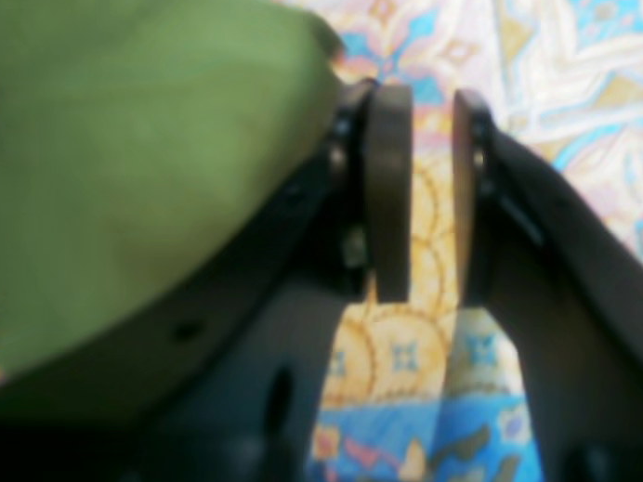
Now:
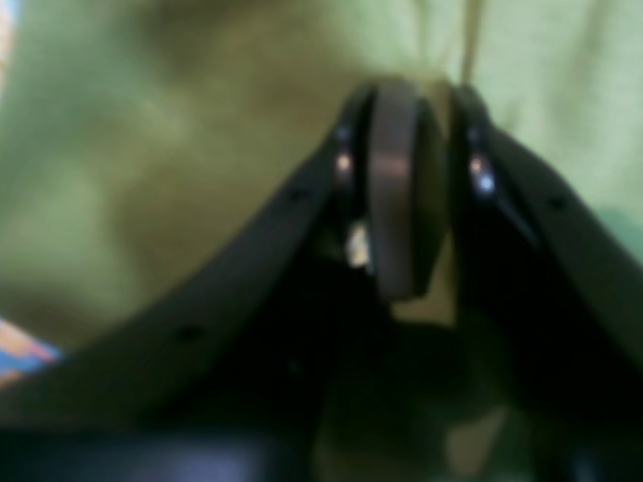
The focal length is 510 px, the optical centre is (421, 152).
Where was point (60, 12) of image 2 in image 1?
hidden
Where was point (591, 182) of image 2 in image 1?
out of view
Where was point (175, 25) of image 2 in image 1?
out of view
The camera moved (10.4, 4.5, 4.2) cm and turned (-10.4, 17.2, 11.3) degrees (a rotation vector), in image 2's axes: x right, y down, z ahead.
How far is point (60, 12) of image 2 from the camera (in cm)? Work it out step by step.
Same point in image 1: hidden, so can't triangulate
Estimated depth ≈ 12.8 cm
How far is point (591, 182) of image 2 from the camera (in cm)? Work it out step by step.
Same point in image 1: out of view, so can't triangulate
Estimated depth ≈ 12.5 cm
